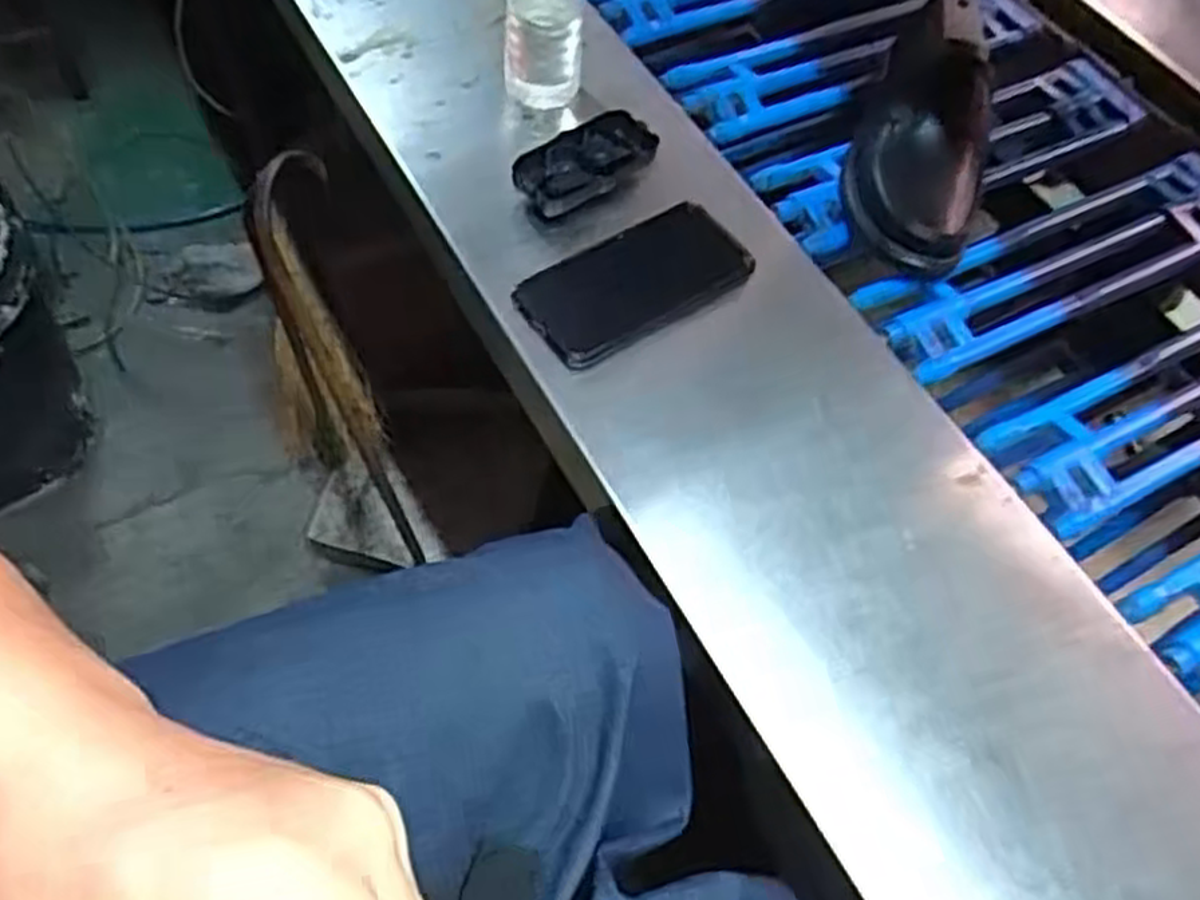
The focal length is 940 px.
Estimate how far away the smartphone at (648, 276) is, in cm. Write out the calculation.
Edge pixels: (538, 333), (730, 233)
Physical span across the view ≈ 15.0 cm
Span in pixels = √((730 − 538)² + (333 − 233)²) = 216 px
Depth = focal length × physical span ÷ span in pixels = 940 × 15.0 ÷ 216 = 65.3 cm
